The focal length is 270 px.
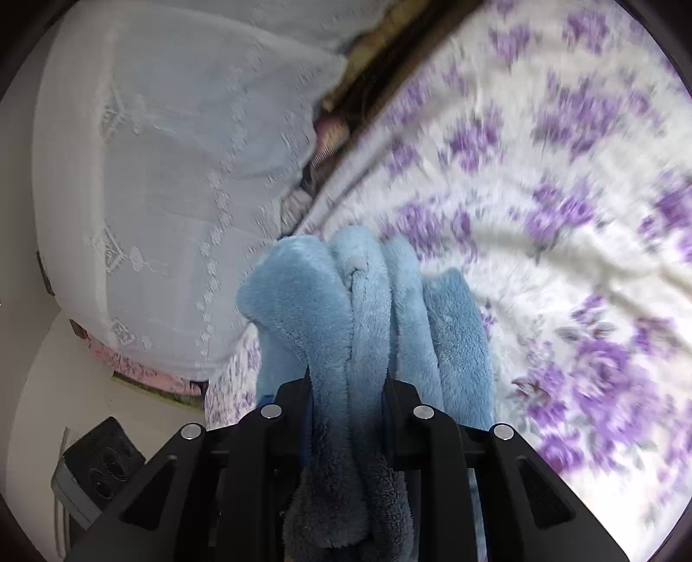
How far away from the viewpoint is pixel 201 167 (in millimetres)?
457

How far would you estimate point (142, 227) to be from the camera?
1.821 ft

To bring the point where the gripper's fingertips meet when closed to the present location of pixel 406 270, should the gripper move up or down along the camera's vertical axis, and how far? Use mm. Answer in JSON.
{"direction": "up", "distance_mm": 50}

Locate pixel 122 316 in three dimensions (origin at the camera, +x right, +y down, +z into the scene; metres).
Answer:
(-0.886, 0.085, 0.769)

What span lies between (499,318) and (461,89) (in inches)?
6.80

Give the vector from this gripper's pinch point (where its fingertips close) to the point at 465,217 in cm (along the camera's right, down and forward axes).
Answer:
(7.2, -8.5, 2.1)

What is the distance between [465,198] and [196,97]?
1.624 ft

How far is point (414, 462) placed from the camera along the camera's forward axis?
2.60 inches

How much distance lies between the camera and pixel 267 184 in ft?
1.618

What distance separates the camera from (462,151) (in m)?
0.165

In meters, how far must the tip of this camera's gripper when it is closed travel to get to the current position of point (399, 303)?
0.041

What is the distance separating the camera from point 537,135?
115 mm

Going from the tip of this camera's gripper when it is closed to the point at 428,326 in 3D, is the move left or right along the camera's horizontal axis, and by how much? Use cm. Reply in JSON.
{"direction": "right", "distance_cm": 3.8}

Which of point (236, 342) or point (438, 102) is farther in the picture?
point (236, 342)

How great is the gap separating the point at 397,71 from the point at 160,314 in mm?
985

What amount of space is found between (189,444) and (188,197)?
626 millimetres

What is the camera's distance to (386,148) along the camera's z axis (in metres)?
0.227

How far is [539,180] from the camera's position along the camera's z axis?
114 millimetres

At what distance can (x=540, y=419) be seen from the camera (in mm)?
80

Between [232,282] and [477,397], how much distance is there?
0.736m

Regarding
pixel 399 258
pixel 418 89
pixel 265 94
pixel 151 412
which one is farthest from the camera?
pixel 151 412

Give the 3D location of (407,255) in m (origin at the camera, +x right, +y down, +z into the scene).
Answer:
(0.035, -0.023, 0.151)

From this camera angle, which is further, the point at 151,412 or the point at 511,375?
the point at 151,412

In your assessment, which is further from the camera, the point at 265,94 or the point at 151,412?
the point at 151,412

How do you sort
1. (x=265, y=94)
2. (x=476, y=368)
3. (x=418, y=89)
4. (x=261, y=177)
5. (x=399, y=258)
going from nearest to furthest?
(x=476, y=368), (x=399, y=258), (x=418, y=89), (x=265, y=94), (x=261, y=177)

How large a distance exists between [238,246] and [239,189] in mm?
170

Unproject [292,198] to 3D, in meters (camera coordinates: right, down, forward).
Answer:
(-0.116, -0.203, 0.529)
